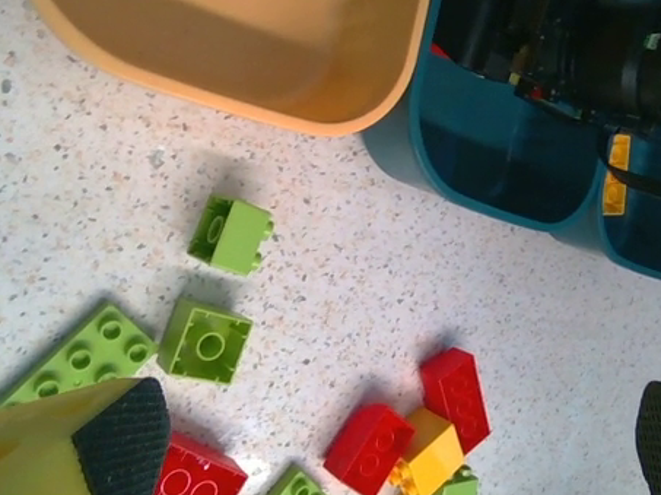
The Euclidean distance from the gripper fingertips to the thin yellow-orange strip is 40.1 centimetres.
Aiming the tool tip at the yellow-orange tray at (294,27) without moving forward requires 5.7 centimetres left and 1.9 centimetres up.
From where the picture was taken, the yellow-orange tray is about 29.4 centimetres away.
